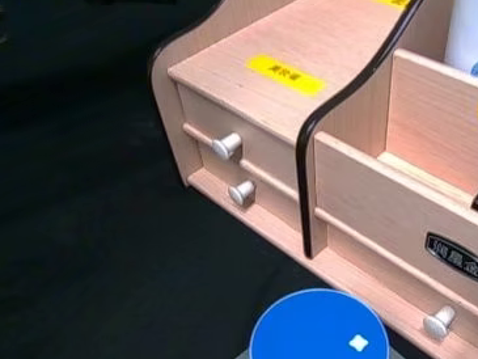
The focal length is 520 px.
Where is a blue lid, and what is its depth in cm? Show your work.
Pixel: (317, 343)
Edges: (249, 351), (388, 351)
Size in pixels = 388 - 249 = 139 px
True size: about 5.2 cm
Depth = focal length * true size / size in pixels = 520 * 5.2 / 139 = 19.5 cm
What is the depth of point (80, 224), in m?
0.327
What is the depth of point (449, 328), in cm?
24.8
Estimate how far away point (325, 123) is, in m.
0.230
